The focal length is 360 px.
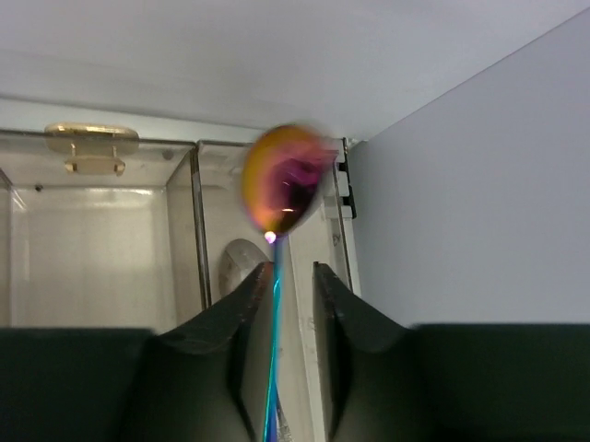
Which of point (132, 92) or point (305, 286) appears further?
point (305, 286)

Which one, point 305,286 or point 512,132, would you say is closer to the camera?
point 512,132

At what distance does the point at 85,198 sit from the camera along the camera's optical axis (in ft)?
0.629

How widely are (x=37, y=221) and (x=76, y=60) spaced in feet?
0.266

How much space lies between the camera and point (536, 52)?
19.3 cm

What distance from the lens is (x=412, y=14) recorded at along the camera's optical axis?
0.163 metres

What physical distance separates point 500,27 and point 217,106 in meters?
0.159

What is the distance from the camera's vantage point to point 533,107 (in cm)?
19.5

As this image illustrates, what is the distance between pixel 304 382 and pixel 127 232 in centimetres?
14.1

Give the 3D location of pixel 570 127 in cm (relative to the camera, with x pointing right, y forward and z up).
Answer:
(14.0, 18.1, 4.6)

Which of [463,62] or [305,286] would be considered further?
[305,286]

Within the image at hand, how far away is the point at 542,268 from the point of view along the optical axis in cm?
19.1

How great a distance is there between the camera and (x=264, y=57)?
0.183m

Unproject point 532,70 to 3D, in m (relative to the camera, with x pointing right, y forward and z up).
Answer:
(0.131, 0.195, 0.081)

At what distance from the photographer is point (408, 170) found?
0.271 meters

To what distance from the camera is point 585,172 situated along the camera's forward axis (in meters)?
0.175

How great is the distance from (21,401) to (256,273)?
0.099 meters

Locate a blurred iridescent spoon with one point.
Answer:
[288,180]
